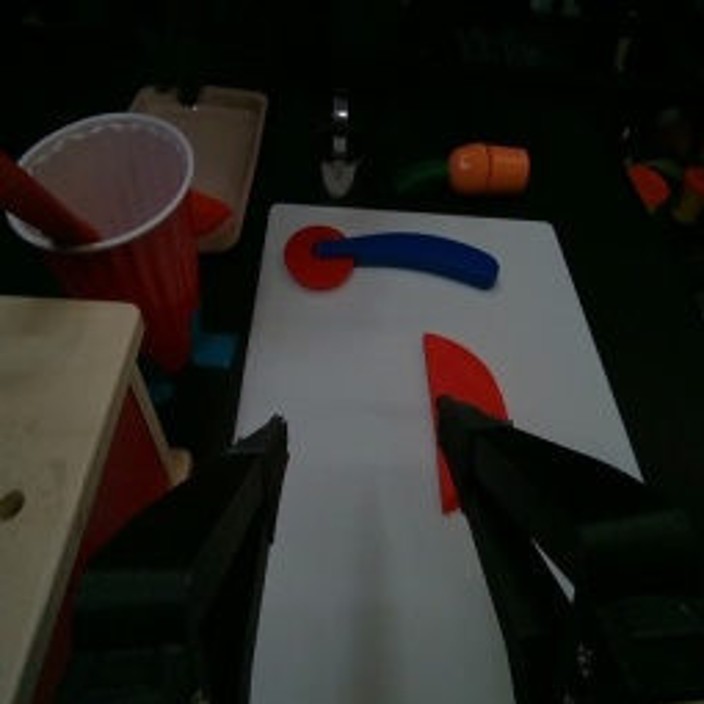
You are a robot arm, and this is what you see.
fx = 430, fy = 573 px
depth from camera for the white board at (346, 387)
Use cm. No need to be exact. Answer in a sentence. -> It's about 31 centimetres away.
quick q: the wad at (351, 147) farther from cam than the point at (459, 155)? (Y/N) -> I can't spot any wad.
Of the two, the point at (597, 423) and the point at (291, 274), which one is farther back? Answer in a sentence. -> The point at (291, 274) is deeper.
